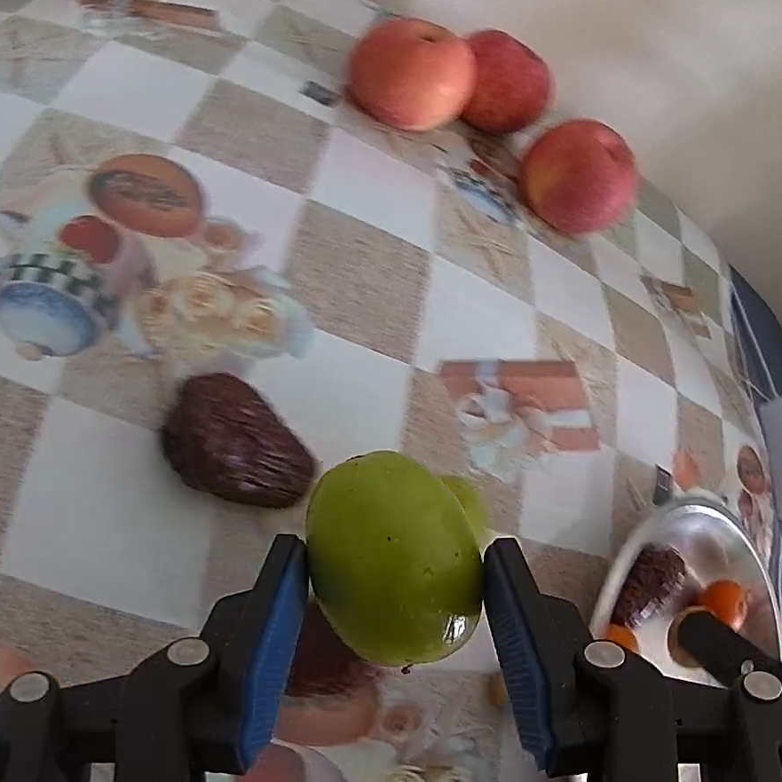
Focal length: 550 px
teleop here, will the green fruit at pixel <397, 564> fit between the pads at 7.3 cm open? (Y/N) Y
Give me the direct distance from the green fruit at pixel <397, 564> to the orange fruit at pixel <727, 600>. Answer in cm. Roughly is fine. 27
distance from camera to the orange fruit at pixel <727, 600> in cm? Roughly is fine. 27
